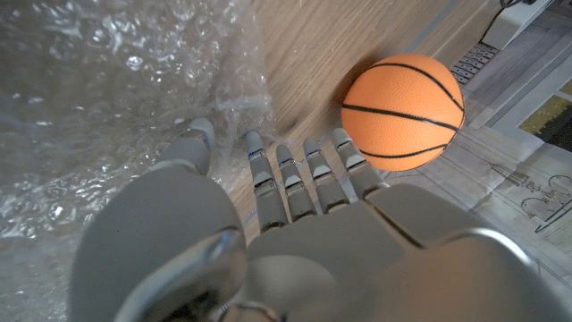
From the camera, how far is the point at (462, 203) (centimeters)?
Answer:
39.4 centimeters
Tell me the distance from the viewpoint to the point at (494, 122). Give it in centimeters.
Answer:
40.8 centimeters
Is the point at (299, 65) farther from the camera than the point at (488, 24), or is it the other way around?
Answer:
the point at (488, 24)
